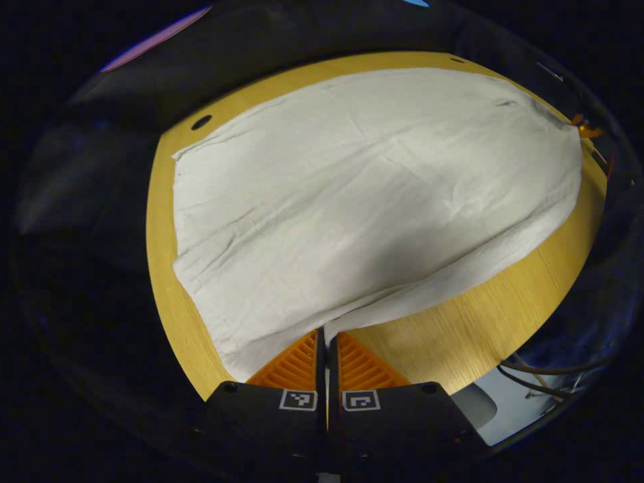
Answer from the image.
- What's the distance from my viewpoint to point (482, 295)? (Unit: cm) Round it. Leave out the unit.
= 15
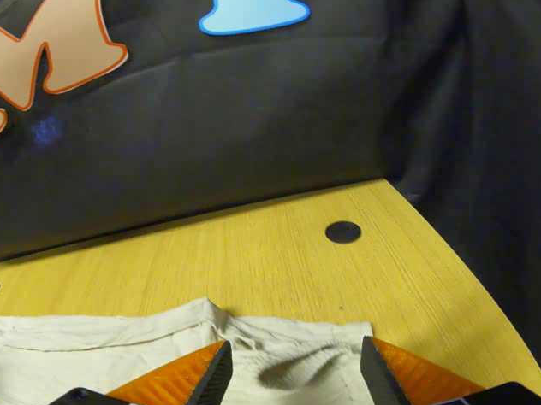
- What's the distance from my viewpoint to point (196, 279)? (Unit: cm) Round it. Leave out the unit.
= 36
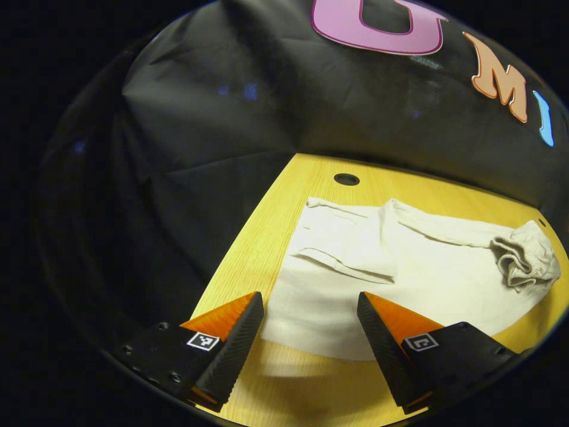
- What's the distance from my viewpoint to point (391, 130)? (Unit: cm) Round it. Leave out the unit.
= 34
